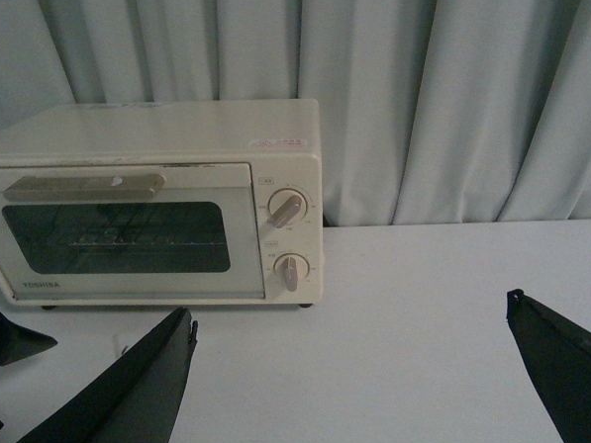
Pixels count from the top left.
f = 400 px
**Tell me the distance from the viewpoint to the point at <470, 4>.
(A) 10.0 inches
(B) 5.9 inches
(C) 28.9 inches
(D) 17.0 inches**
D

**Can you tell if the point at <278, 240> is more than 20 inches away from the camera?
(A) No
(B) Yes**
A

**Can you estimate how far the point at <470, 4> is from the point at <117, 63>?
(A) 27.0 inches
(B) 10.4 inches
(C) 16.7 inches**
C

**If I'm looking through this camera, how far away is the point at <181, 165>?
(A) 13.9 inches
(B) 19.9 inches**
A

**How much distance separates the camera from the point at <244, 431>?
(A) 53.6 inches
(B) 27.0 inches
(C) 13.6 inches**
C

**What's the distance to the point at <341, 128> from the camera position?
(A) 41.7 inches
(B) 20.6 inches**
B

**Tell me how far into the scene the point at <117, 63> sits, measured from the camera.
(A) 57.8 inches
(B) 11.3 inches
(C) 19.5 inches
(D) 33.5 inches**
C

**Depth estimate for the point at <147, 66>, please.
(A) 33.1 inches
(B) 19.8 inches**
B

